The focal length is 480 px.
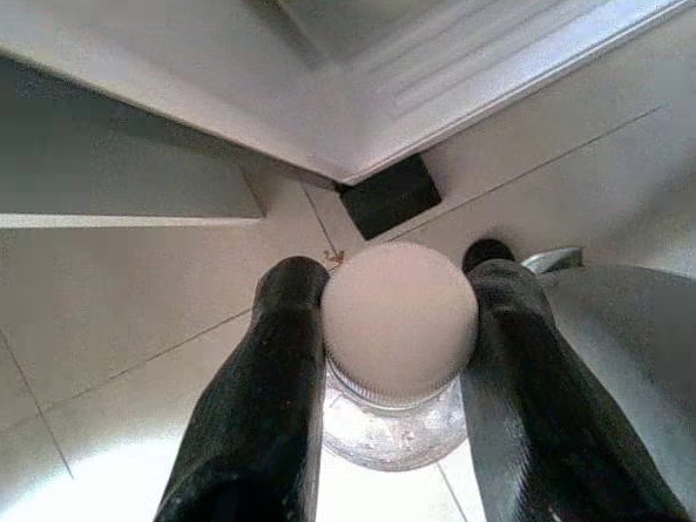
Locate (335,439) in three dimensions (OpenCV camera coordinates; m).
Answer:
(-0.003, 0.041, 0.108)

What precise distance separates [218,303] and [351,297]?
646 millimetres

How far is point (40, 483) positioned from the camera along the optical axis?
2.588 feet

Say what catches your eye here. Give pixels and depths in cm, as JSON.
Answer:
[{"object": "pale tiled floor", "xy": [120, 316], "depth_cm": 73.6}, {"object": "white round lid", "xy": [400, 320], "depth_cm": 8.2}]

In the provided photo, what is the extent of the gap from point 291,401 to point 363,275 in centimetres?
3.0

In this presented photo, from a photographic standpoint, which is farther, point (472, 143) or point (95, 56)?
point (472, 143)

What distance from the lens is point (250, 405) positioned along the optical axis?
0.06 metres

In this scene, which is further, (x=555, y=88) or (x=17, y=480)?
(x=17, y=480)

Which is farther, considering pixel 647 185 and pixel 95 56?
pixel 647 185

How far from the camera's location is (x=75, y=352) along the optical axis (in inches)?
29.84

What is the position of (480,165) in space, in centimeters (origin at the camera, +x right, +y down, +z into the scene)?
(17.2, -12.4, 62.0)

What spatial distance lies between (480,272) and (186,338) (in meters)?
0.68

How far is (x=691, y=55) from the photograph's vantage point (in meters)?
0.57

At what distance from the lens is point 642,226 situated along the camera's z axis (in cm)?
59.3

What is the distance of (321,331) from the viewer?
0.265 feet

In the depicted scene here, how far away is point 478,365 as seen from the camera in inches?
3.20

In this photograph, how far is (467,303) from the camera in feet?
0.27

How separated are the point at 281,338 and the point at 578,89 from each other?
0.64m
